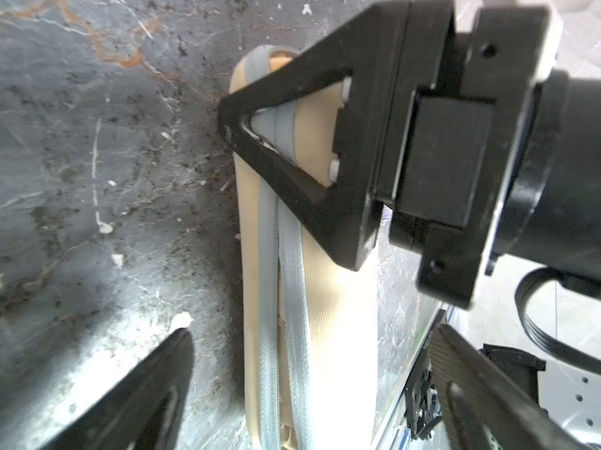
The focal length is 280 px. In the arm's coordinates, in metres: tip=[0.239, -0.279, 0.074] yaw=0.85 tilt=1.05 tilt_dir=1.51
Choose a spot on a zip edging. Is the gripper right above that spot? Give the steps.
Zip edging: at (288, 250)
Where the gripper would land: (202, 310)
Error right in the image ≈ 0.009 m
Error up in the image ≈ 0.028 m
Image right, in the arm's axes = (cos(yaw), sin(yaw)) = (cos(0.85), sin(0.85)) = (0.660, 0.751)
Image up, in the arm's axes = (-sin(yaw), cos(yaw)) = (-0.751, 0.660)
Move = error right × image right + error up × image up = 0.009 × (0.660, 0.751) + 0.028 × (-0.751, 0.660) = (-0.015, 0.025) m
Target = tip + move = (0.239, -0.279) + (-0.015, 0.025) = (0.224, -0.254) m
Length of the move = √((-0.015)² + 0.025²) = 0.029 m
Lined up (within 0.02 m)? 0.029 ≥ 0.02, so no
